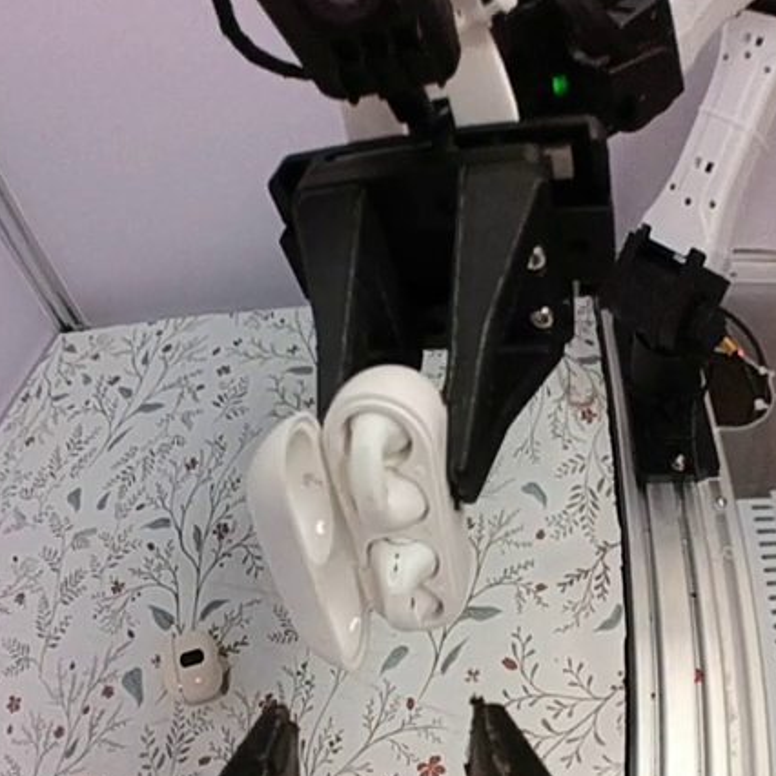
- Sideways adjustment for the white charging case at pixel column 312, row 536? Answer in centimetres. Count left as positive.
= 1.4
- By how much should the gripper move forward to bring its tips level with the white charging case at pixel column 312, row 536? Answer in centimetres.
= 3.3
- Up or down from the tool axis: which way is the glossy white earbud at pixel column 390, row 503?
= up
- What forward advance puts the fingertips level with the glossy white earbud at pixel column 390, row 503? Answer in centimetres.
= 3.8
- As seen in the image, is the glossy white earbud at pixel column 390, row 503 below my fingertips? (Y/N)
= N.
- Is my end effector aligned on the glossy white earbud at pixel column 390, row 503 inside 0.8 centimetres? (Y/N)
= N.
